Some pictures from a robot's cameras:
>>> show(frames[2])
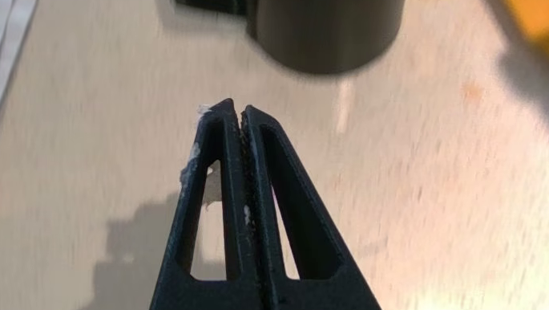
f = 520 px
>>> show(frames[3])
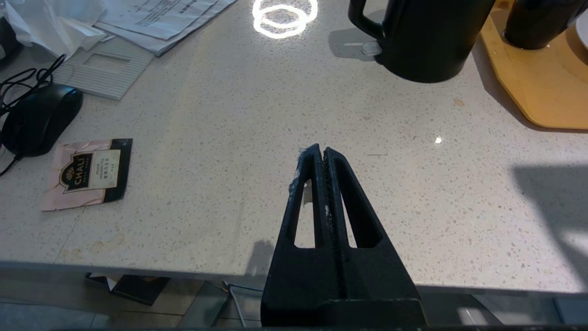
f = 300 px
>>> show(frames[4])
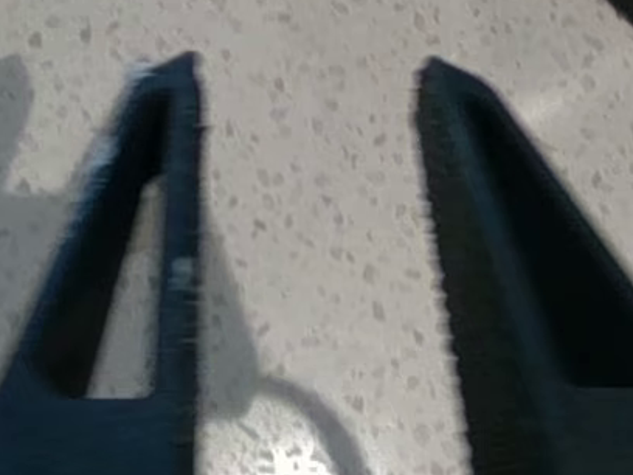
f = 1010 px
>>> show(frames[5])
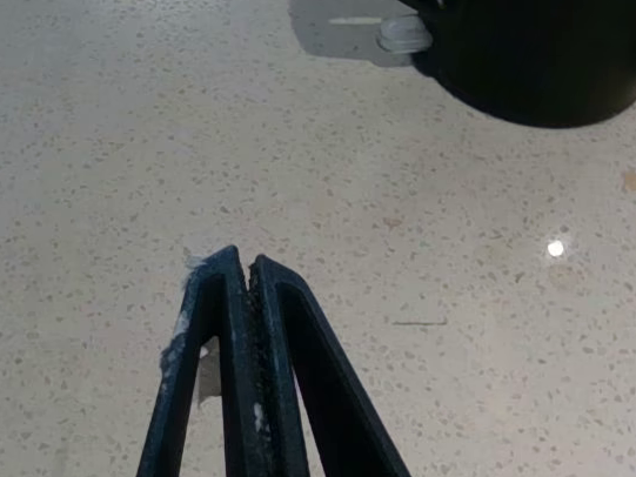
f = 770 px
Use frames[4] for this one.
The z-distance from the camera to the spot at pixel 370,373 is 247 millimetres.
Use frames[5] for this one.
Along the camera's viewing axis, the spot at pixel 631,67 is 433 millimetres out.
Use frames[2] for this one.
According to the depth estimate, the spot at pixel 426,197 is 430 millimetres from the camera.
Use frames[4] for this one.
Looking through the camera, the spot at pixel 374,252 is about 251 millimetres away.
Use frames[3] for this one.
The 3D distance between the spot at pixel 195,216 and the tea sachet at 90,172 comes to 153 millimetres.
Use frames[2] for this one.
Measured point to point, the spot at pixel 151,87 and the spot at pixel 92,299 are 200 millimetres apart.
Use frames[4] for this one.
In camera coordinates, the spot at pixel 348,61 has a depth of 253 millimetres.
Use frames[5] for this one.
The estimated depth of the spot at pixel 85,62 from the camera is 438 millimetres.
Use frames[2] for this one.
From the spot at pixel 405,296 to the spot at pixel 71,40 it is 389 millimetres.
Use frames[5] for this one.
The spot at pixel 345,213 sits 394 millimetres from the camera.
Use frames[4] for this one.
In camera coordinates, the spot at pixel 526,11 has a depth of 266 millimetres.
